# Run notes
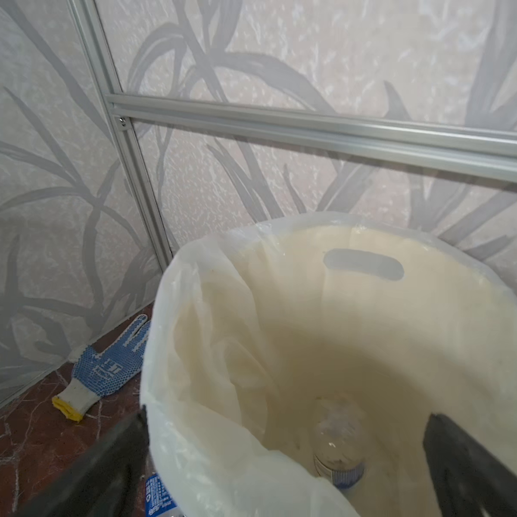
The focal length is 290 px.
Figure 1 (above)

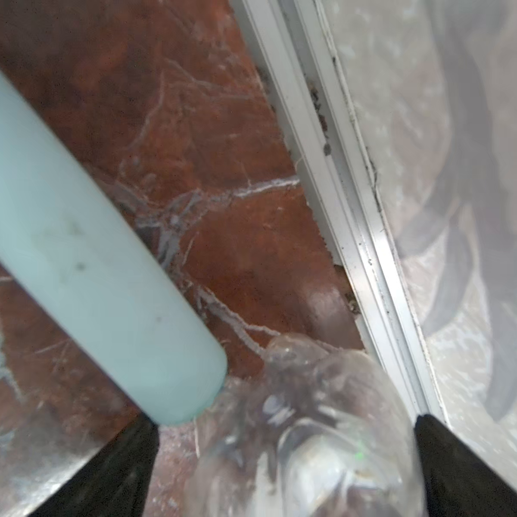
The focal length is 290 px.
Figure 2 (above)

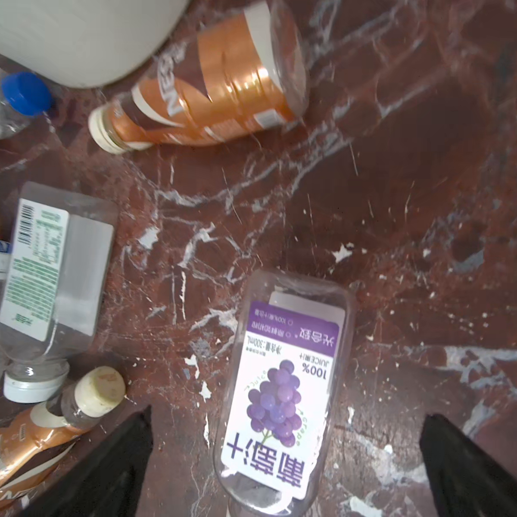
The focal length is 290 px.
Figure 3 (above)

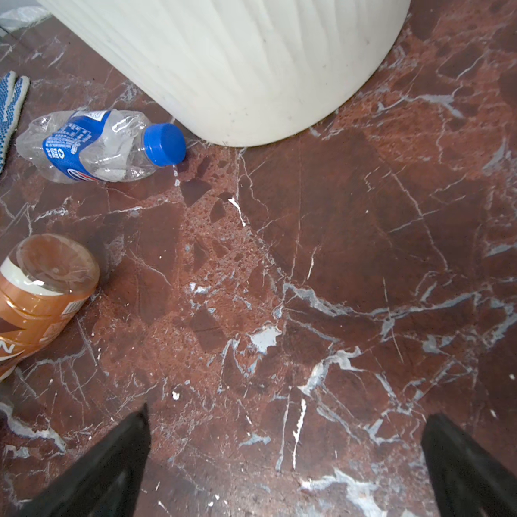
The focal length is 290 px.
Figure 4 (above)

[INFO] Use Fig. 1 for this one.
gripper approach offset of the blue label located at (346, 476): 0.150 m
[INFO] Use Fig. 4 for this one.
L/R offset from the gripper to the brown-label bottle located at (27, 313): left: 0.181 m
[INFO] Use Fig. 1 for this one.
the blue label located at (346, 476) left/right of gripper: right
